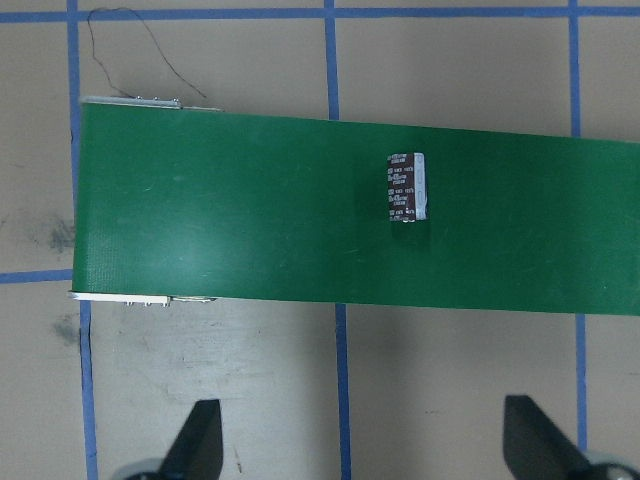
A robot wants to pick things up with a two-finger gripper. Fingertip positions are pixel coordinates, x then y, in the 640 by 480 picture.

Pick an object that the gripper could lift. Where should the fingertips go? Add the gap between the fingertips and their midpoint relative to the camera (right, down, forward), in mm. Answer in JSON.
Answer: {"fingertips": [[380, 189], [432, 188]], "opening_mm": 43, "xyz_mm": [67, -42, 380]}

